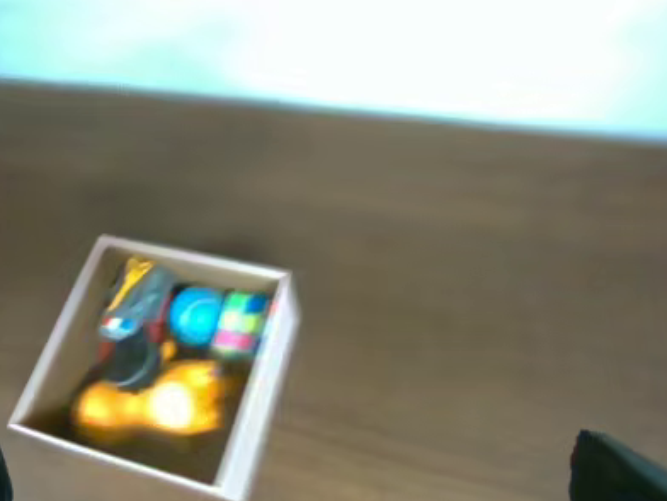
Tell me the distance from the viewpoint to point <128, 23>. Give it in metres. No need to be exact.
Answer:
Around 0.67 m
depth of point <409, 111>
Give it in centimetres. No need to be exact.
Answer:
Around 72 cm
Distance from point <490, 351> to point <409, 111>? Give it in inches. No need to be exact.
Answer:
Around 13 in
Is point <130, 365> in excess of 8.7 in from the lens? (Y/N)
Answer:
Y
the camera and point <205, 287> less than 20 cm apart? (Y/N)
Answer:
N
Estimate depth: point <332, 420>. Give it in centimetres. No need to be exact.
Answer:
Around 53 cm
